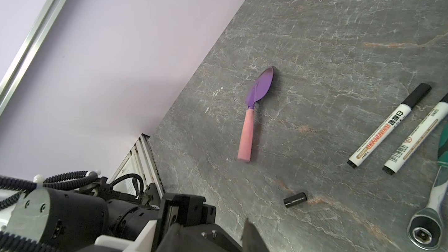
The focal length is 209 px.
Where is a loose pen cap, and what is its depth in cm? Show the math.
Position in the image: (295, 200)
Opposite edges: (283, 203), (306, 195)
Apparent size = √((306 − 283)² + (203 − 195)²) = 24 px
True size ≈ 3.6 cm
Distance from the camera = focal length × true size / apparent size = 209 × 3.6 / 24 = 31.3 cm
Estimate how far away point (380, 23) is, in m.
0.35
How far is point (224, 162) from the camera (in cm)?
46.2
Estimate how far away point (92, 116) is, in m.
0.65
